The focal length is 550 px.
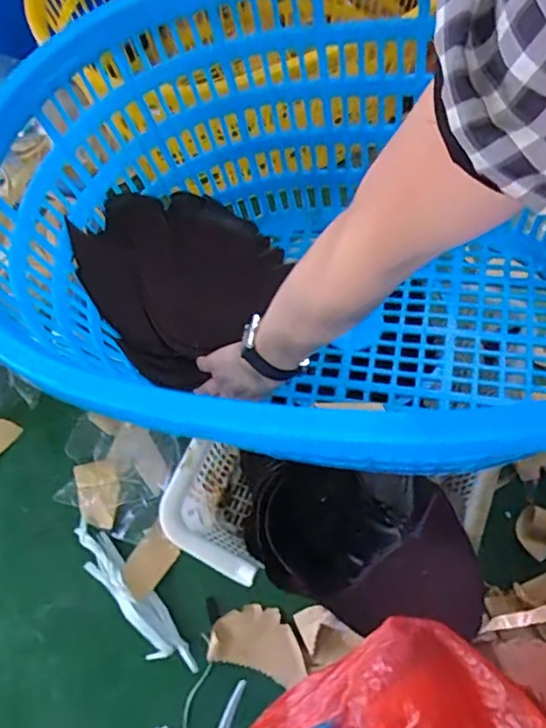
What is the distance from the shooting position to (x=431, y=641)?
414 millimetres

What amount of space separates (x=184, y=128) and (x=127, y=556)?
54.4cm

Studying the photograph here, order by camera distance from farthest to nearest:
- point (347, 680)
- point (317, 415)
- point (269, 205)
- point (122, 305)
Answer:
point (269, 205) > point (122, 305) > point (347, 680) > point (317, 415)

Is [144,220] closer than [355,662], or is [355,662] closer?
[355,662]

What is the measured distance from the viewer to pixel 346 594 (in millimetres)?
592

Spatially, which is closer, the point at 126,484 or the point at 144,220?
the point at 144,220

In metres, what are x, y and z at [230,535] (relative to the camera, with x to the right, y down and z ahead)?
(-0.055, 0.225, 0.718)

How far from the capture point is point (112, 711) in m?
0.667

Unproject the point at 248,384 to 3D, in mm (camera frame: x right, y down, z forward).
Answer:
(-23, 19, 515)

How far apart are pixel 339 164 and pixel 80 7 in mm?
504

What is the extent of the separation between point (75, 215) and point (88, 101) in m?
0.122

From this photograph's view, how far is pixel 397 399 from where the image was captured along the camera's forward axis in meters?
0.614

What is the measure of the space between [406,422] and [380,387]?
332 mm

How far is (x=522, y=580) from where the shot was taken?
2.281 feet

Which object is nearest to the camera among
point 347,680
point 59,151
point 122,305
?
point 347,680

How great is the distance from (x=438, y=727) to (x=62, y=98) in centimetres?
64.0

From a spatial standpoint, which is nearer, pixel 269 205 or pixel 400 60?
pixel 400 60

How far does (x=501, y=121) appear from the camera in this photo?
0.212 m

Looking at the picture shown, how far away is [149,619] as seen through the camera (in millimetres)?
679

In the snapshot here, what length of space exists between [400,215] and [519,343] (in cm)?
39.8

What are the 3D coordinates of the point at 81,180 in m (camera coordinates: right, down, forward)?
(-0.207, -0.199, 0.596)

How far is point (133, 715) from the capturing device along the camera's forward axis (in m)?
0.668

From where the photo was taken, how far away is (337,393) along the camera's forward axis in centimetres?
62.5
